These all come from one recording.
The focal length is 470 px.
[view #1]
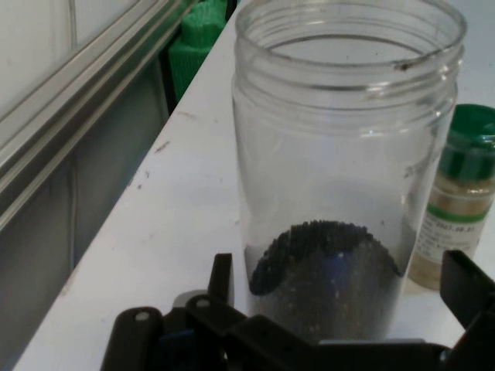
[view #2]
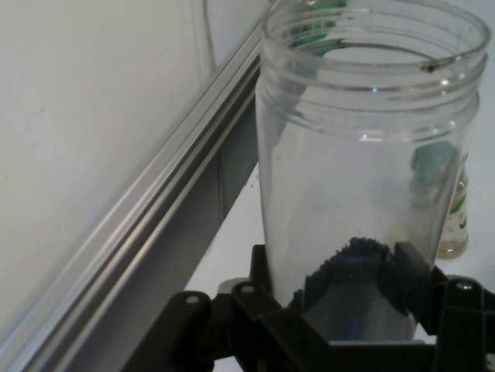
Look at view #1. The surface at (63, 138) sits 0.50 m from the camera.
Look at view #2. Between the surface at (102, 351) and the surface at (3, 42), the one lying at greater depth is the surface at (102, 351).
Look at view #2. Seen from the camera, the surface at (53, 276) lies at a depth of 0.54 m.
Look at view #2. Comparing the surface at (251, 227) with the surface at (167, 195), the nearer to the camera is the surface at (251, 227).
